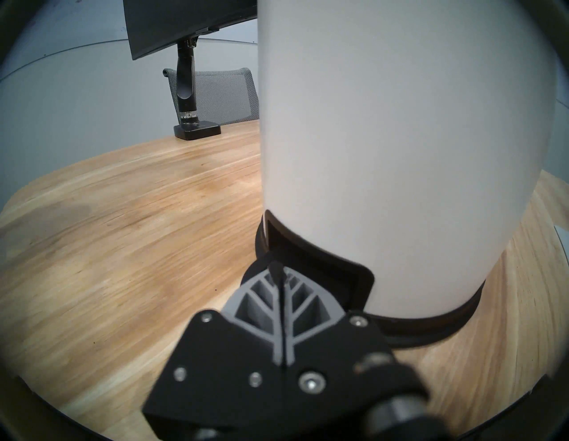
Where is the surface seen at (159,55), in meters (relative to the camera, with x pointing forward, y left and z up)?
(1.364, 0.892, 1.176)

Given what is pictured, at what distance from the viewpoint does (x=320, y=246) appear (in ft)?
0.320

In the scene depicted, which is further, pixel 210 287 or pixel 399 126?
pixel 210 287

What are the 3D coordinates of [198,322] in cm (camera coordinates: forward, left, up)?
(7.2, 2.9, -3.7)

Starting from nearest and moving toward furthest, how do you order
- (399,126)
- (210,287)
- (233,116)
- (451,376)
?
(399,126), (451,376), (210,287), (233,116)

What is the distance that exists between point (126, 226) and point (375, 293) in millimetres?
221

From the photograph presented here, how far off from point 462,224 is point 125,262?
20.8 centimetres

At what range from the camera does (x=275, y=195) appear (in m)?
0.108

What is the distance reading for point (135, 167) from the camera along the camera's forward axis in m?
0.341

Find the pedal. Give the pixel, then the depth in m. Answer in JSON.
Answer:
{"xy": [316, 270], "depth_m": 0.106}

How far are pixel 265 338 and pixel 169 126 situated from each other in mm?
1956

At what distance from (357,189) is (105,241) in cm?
21.4

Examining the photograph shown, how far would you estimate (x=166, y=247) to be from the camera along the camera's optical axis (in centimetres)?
17.3

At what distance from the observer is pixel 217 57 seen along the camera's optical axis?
5.360ft

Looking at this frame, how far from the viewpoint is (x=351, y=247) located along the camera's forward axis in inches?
3.49

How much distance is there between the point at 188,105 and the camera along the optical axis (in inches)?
19.92

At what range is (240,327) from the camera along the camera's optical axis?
71 millimetres
